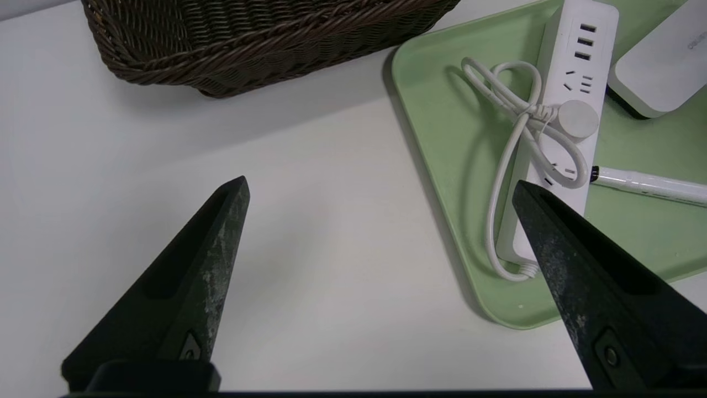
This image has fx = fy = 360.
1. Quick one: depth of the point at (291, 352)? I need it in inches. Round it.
about 11 in
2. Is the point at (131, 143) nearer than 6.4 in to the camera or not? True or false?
false
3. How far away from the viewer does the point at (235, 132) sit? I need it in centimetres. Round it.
about 33 cm
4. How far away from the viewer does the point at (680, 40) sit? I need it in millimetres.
about 295 mm
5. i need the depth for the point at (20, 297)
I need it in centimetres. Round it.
about 30 cm
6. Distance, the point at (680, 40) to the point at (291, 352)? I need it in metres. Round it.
about 0.41 m
